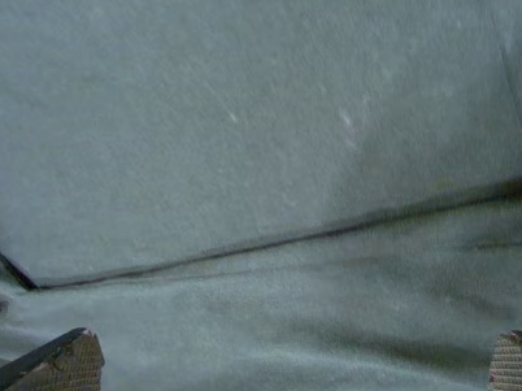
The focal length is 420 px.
- How much farther forward along the tool axis is the dark fabric at 238,165 than the fingertips? Answer in centimetres.
- 13.4 cm
- For this frame, decide whether the end effector is aligned with the dark fabric at 238,165 to within 1 cm. (Y/N)
- N
